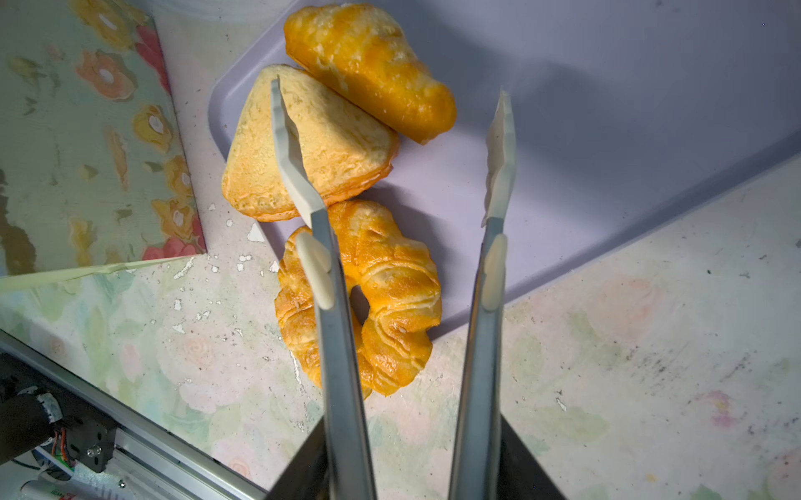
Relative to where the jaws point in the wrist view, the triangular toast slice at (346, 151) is 6.6 centimetres up.
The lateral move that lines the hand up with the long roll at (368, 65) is 1.9 centimetres left.
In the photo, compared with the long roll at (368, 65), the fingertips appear lower.
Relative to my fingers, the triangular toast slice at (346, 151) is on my left.
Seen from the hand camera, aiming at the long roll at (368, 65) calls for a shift up.
